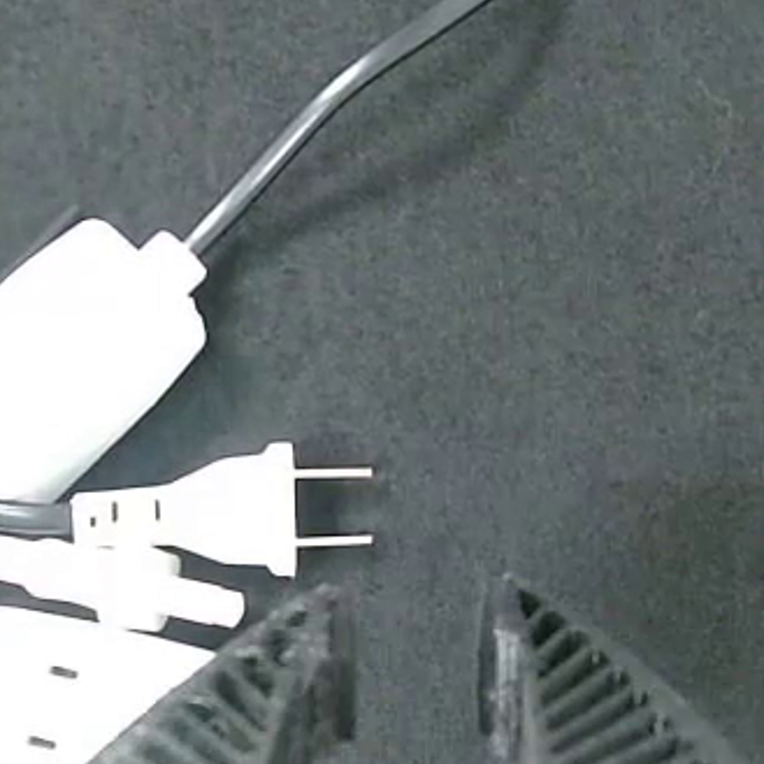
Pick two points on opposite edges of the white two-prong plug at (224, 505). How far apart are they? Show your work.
Real size ≈ 1.8 cm
Opposite edges: (216, 561), (232, 458)
Size in the image = √((232 − 216)² + (561 − 458)²) = 104 px
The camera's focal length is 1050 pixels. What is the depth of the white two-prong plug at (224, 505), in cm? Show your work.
Depth = focal length × real size ÷ size in the image = 1050 × 1.8 ÷ 104 = 18.2 cm
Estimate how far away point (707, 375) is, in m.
0.205
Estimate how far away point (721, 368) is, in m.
0.206
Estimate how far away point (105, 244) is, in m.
0.188
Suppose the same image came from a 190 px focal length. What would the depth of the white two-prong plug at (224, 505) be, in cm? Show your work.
Depth = focal length × real size ÷ size in the image = 190 × 1.8 ÷ 104 = 3.3 cm
